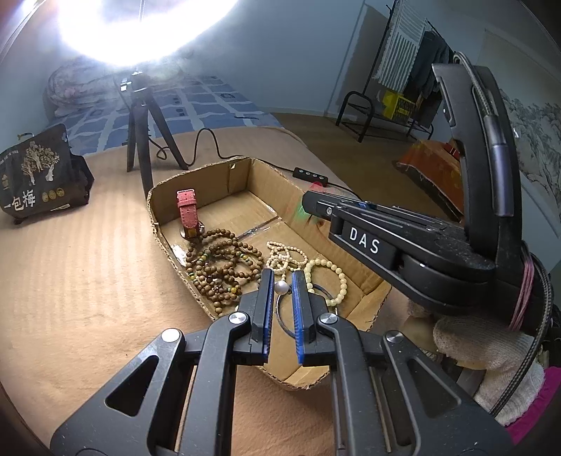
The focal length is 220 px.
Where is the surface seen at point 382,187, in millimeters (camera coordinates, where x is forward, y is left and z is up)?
(1211, -621, 207)

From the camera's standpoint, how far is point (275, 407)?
14.7cm

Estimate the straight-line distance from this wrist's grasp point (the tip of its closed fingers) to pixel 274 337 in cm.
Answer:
10.2

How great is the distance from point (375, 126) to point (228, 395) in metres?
2.612

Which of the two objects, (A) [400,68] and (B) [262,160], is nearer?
(B) [262,160]

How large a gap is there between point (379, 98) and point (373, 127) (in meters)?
0.355

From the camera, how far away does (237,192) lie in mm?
338

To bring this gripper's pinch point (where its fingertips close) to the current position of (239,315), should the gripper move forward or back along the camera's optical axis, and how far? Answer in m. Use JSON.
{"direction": "back", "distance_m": 0.049}

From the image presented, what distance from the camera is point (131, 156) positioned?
1.029ft

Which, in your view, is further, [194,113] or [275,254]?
[194,113]

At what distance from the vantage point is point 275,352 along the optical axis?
183mm

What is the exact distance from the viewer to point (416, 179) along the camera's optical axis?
1.371 metres

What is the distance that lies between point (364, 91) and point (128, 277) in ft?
6.381

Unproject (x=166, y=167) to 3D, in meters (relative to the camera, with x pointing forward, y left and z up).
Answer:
(0.358, 0.218, 0.102)

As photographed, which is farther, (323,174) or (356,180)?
(356,180)

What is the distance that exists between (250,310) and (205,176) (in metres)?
0.231

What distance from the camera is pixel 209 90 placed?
33.96 inches

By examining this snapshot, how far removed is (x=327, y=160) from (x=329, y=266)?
111.8cm

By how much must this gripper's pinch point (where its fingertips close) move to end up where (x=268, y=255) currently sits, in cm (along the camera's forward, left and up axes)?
(13.7, 1.6, -0.8)

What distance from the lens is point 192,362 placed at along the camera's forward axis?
65 millimetres

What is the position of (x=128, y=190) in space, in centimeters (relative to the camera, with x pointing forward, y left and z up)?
(29.6, 25.9, 5.1)

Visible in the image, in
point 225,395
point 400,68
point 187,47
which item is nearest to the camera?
point 225,395

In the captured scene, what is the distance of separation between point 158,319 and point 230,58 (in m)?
1.637

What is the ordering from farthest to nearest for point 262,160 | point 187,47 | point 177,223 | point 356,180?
point 356,180 → point 187,47 → point 262,160 → point 177,223

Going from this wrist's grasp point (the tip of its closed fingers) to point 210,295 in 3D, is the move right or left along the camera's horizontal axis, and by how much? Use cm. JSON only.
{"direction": "left", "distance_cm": 7.1}

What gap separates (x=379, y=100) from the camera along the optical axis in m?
1.758

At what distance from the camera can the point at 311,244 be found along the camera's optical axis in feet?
0.958
